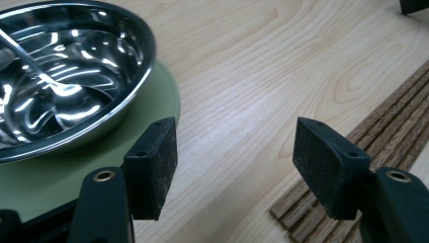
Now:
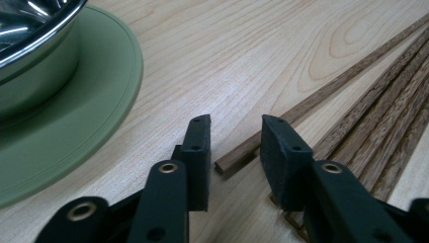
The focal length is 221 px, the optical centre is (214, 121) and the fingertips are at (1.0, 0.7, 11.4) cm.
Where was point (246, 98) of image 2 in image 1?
[262, 136]
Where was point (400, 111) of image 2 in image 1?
[388, 155]
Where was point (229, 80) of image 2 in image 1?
[248, 120]
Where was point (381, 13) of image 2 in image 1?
[382, 63]
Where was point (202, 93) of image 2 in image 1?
[227, 130]
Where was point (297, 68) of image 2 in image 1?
[305, 111]
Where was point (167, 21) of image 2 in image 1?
[199, 64]
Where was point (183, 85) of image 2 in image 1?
[212, 122]
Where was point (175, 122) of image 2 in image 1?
[205, 154]
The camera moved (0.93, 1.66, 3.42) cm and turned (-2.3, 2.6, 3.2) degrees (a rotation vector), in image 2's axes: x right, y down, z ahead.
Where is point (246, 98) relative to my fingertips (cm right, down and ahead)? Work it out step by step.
Match in image 1: (262, 136)
Lens distortion: small
Corrected for the turn = (262, 136) rotated by (2.3, -2.6, -3.2) degrees = (252, 125)
Parallax in y = 125 - 98 = 27 px
Pixels from centre = 125 - 121 = 4 px
Depth = (focal length * move down - pixels from centre * move ahead) / parallax = (221 * 1.66 - 4 * 3.42) / 27 = (366.86 - 13.68) / 27 = 353.18 / 27 = 13.1 cm
Right of the camera = (x - centre x) * depth / focal length = (246 - 214) * 13.1 / 221 = 1.9 cm
Down from the camera = (y - centre y) * depth / focal length = (98 - 121) * 13.1 / 221 = -1.4 cm
From the fingertips = (right, down, depth) - fingertips = (1.9, -1.4, 13.1) - (1.0, 0.7, 11.4) = (0.9, -2.1, 1.7) cm
Is that point where the fingertips would close? no
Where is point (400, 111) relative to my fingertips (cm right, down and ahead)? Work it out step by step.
Match in image 1: (388, 155)
Lens distortion: small
Corrected for the turn = (388, 155) rotated by (2.3, -2.6, -3.2) degrees = (373, 136)
Parallax in x = 373 - 400 = -27 px
Pixels from centre = 373 - 214 = 159 px
Depth = (focal length * move right - pixels from centre * move ahead) / parallax = (221 * 0.93 - 159 * 3.42) / (-27) = (205.53 - 543.78) / (-27) = -338.25 / (-27) = 12.5 cm
Right of the camera = (x - centre x) * depth / focal length = (400 - 214) * 12.5 / 221 = 10.5 cm
Down from the camera = (y - centre y) * depth / focal length = (111 - 121) * 12.5 / 221 = -0.6 cm
From the fingertips = (right, down, depth) - fingertips = (10.5, -0.6, 12.5) - (1.0, 0.7, 11.4) = (9.5, -1.3, 1.1) cm
Is that point where the fingertips would close? no
